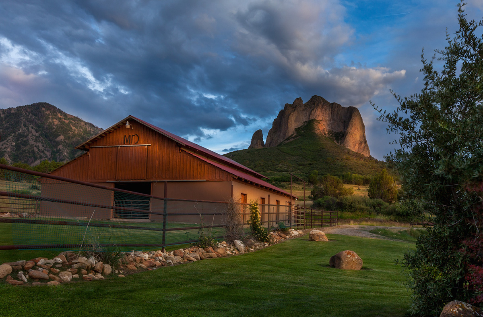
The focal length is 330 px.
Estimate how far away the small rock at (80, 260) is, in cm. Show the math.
Endpoints: (71, 260), (87, 259)
Physical span ≈ 28.8 cm
Span in the image = √((87 − 71)² + (260 − 259)²) = 16 px
Depth = focal length × physical span ÷ span in the image = 330 × 28.8 ÷ 16 = 594.0 cm
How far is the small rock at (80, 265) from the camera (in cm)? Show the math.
Endpoints: (71, 268), (90, 262)
Physical span ≈ 35.1 cm
Span in the image = √((90 − 71)² + (268 − 262)²) = 20 px
Depth = focal length × physical span ÷ span in the image = 330 × 35.1 ÷ 20 = 579.1 cm
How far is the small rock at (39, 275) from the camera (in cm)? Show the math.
Endpoints: (28, 274), (48, 276)
Physical span ≈ 31.9 cm
Span in the image = √((48 − 28)² + (276 − 274)²) = 20 px
Depth = focal length × physical span ÷ span in the image = 330 × 31.9 ÷ 20 = 526.4 cm
